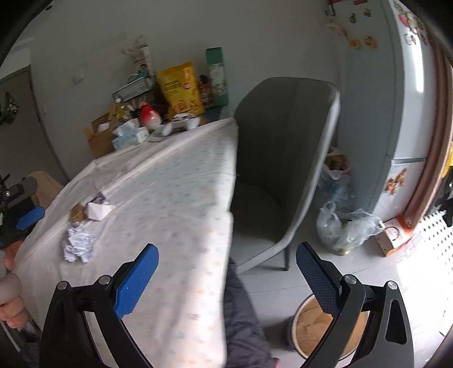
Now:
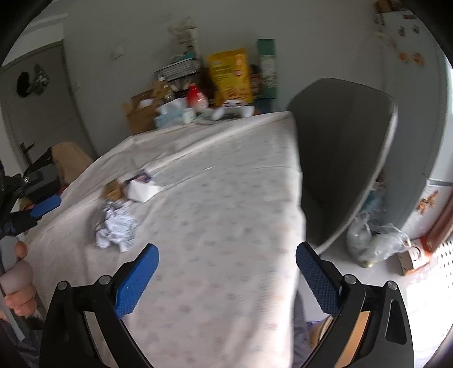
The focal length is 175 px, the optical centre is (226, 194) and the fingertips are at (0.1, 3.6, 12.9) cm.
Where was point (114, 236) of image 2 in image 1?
[77, 250]
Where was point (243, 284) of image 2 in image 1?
[168, 280]
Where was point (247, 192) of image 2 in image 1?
[179, 201]
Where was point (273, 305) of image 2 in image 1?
[193, 297]
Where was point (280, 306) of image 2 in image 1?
[201, 298]
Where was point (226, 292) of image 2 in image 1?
[156, 287]
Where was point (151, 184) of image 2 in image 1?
[105, 204]
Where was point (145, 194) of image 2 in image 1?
[101, 213]
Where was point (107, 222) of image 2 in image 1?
[70, 239]
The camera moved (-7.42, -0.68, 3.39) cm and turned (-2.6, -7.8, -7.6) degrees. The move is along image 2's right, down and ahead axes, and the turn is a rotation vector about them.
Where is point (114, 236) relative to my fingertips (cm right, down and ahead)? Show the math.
Same point in image 1: (77, 250)
Lens distortion: too large to triangulate
Depth by eye ≈ 19.7 cm
Right of the camera ≈ -15.2 cm
Down from the camera ≈ 5.8 cm
From the fingertips = (right, down, depth) - fingertips = (-15.2, 5.8, 19.7) - (0.1, 3.6, 12.9) = (-15.3, 2.2, 6.8) cm
Between the fingers? no
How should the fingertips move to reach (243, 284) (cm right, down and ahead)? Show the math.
Same point in image 1: (168, 280)
Lens distortion: too large to triangulate
Depth by eye ≈ 16.3 cm
Right of the camera ≈ 1.7 cm
Down from the camera ≈ 9.3 cm
From the fingertips = (right, down, depth) - fingertips = (1.7, 9.3, 16.3) - (0.1, 3.6, 12.9) = (1.6, 5.7, 3.4) cm
Between the fingers? no
